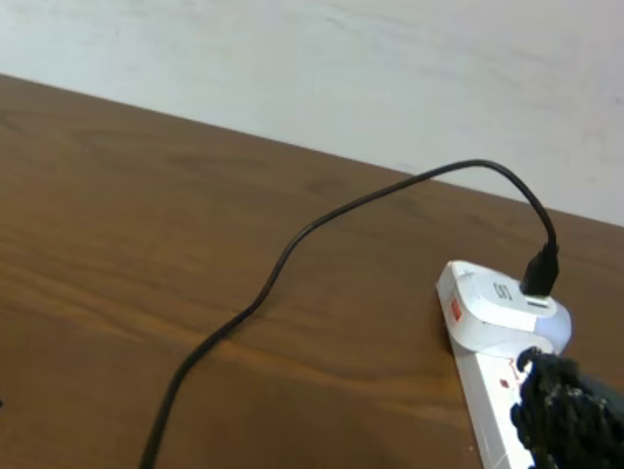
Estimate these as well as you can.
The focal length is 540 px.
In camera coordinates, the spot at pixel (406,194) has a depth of 21.9 inches.
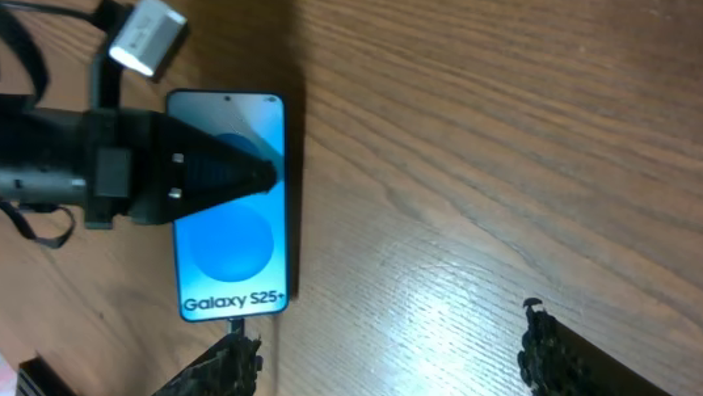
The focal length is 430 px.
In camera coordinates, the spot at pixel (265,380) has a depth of 13.6 inches.
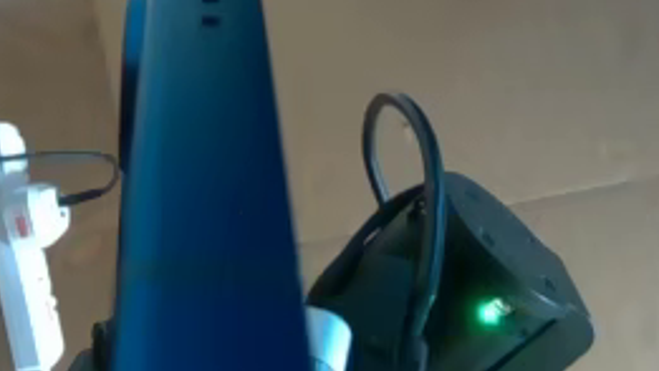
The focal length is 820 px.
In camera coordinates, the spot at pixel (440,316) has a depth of 10.7 inches.
